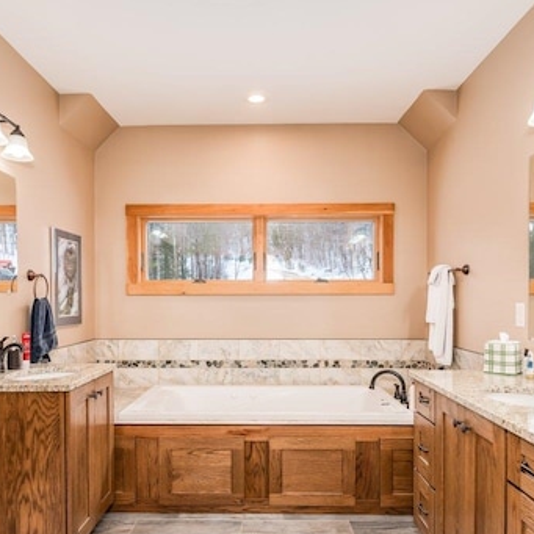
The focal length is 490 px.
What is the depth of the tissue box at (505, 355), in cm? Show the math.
Opposite edges: (483, 357), (523, 357)
Actual span: about 20.5 cm
Span in the image = 523 - 483 = 40 px
Distance from the camera = focal length * actual span / span in the image = 490 * 20.5 / 40 = 251.1 cm
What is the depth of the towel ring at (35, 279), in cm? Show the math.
Opposite edges: (33, 270), (44, 297)
Actual span: about 18.2 cm
Span in the image = sqrt((44 - 33)^2 + (297 - 270)^2) = 29 px
Distance from the camera = focal length * actual span / span in the image = 490 * 18.2 / 29 = 307.5 cm
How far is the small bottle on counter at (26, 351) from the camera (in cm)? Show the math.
Opposite edges: (25, 331), (26, 366)
Actual span: about 19.7 cm
Span in the image = sqrt((26 - 25)^2 + (366 - 331)^2) = 35 px
Distance from the camera = focal length * actual span / span in the image = 490 * 19.7 / 35 = 275.8 cm
